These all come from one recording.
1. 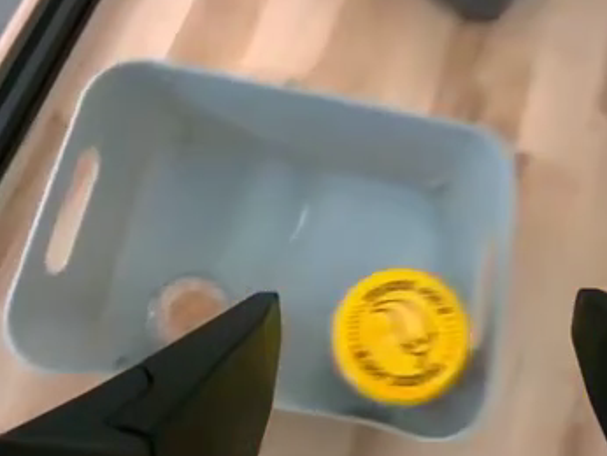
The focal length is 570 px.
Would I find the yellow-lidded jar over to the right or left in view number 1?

right

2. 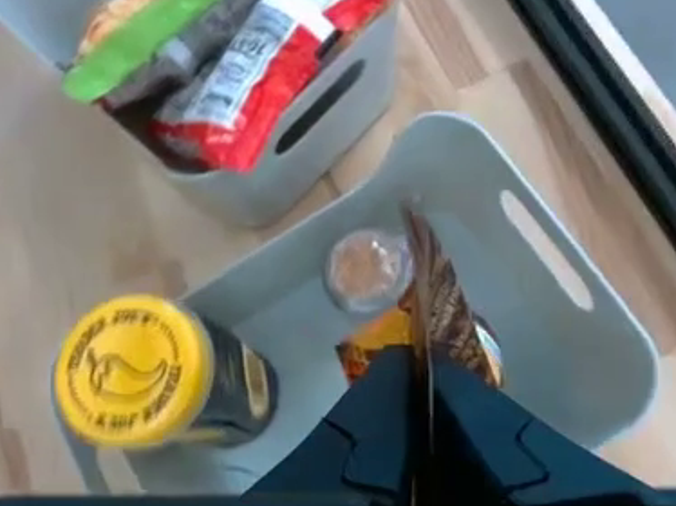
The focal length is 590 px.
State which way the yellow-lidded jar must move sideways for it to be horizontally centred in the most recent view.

right

